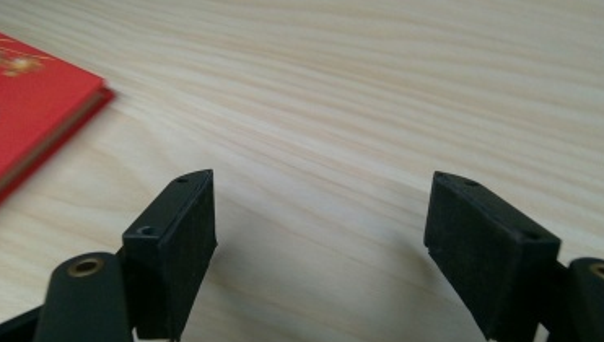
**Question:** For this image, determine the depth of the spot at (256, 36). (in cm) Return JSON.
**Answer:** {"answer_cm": 16.0}

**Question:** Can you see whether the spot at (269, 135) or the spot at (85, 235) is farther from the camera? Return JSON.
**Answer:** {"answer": "spot at (269, 135)"}

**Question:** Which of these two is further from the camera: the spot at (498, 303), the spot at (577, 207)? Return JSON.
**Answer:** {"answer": "spot at (577, 207)"}

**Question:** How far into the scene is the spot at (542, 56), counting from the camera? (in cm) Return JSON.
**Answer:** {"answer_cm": 16.2}

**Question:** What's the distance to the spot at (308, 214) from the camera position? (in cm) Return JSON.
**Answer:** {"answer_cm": 11.5}

